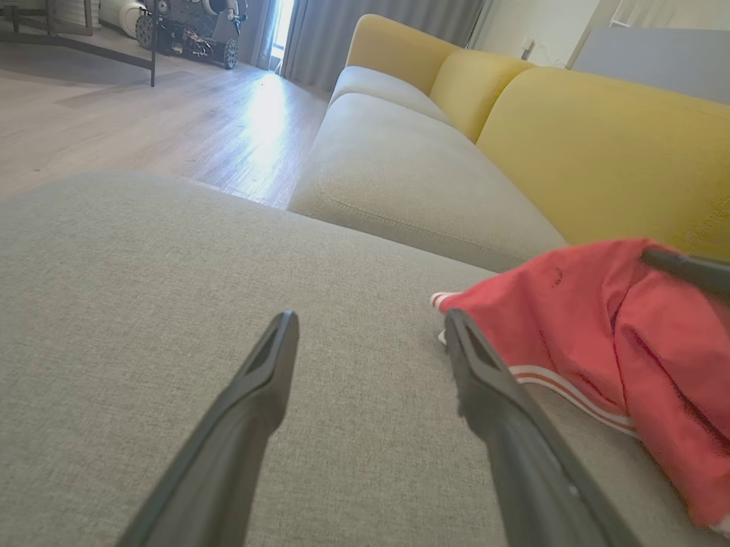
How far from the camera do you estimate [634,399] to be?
0.237 metres

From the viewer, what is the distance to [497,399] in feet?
0.243

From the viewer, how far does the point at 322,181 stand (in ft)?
2.054

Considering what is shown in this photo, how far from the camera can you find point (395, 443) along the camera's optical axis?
0.202 m

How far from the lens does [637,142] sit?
2.392 feet

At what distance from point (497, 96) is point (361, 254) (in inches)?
57.15

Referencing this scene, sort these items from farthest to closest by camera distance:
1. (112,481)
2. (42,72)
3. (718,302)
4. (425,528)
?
1. (42,72)
2. (718,302)
3. (425,528)
4. (112,481)

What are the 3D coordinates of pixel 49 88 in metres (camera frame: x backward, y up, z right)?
(-1.460, 0.739, -1.256)

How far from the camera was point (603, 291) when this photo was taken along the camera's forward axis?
273mm

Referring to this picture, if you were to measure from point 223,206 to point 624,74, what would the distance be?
1.524 meters

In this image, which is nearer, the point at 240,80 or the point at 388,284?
the point at 388,284

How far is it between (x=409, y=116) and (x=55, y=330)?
1251 mm

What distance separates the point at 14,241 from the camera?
257mm

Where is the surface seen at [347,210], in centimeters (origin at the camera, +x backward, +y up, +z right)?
(-58.9, 9.8, -2.8)

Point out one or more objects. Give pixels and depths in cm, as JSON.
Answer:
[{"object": "garment", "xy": [604, 327], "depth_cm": 26.5}, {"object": "grey sofa seat", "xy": [399, 166], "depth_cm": 72.9}]

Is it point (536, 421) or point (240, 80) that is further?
point (240, 80)

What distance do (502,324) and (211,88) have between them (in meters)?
2.487

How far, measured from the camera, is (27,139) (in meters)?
1.094
